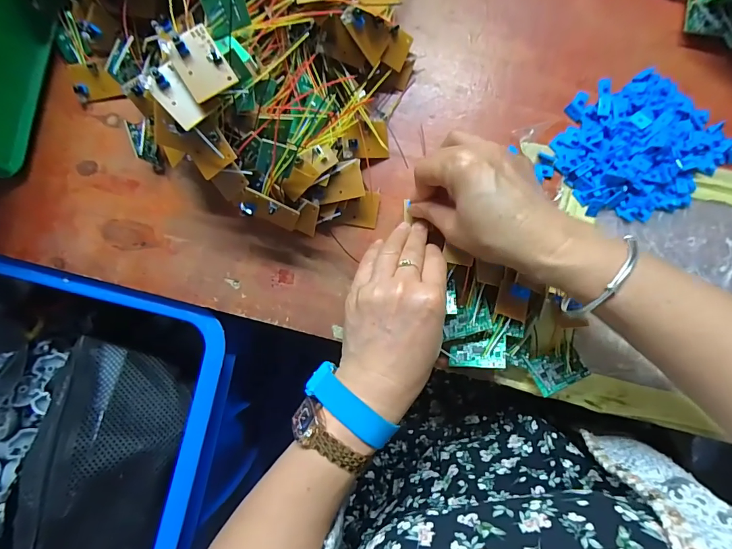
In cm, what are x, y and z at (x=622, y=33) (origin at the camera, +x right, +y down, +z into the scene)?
(23.0, -21.6, 36.0)

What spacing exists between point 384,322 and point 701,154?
311 millimetres

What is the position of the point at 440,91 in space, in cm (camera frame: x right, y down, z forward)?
(6.8, -16.5, 36.2)

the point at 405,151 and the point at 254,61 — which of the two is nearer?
the point at 254,61

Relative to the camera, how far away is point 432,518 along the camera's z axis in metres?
0.229

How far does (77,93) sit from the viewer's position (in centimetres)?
38.1

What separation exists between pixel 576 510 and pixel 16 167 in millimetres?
520

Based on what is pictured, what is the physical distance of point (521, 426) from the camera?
36.7cm

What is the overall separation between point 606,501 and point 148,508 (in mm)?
396

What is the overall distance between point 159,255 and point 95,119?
15.4 cm

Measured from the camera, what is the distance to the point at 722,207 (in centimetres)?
34.0

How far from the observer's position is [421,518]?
9.07 inches

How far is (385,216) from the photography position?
1.163ft

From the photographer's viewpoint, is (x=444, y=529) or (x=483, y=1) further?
(x=483, y=1)

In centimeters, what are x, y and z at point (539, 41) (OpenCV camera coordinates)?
(15.5, -20.9, 36.0)

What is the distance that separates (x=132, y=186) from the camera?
378 millimetres

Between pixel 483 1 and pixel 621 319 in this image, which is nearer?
pixel 621 319

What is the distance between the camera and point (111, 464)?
1.218 feet

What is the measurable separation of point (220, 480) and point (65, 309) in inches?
11.18

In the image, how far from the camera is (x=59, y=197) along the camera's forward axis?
1.252 feet

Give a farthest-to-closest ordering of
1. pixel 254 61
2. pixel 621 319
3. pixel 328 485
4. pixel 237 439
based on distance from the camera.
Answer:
pixel 237 439 > pixel 254 61 > pixel 328 485 > pixel 621 319

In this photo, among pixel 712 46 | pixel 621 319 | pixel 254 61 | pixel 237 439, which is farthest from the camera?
pixel 237 439

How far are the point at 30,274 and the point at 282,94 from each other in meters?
0.302
